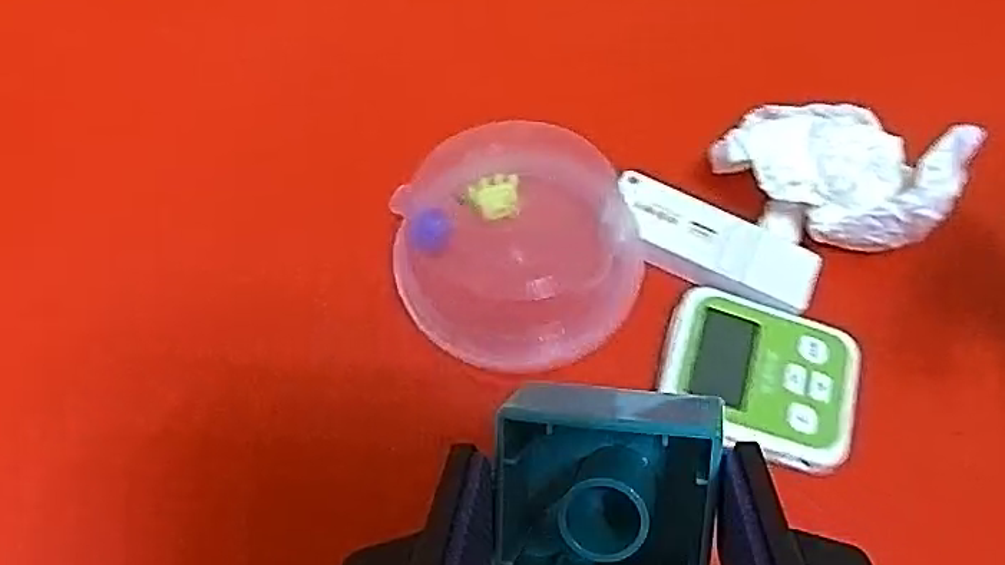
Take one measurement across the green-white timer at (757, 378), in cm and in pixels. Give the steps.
Physical size ≈ 5.0 cm
Endpoints: (663, 344), (855, 414)
Size in pixels = √((855 − 663)² + (414 − 344)²) = 204 px
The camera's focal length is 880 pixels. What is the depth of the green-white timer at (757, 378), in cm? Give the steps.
Depth = focal length × physical size / size in pixels = 880 × 5.0 / 204 = 21.6 cm
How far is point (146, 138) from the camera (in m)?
0.224
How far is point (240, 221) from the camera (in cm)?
21.4
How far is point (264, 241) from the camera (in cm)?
21.2
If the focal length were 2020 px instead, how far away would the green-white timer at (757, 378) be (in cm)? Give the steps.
Depth = focal length × physical size / size in pixels = 2020 × 5.0 / 204 = 49.5 cm
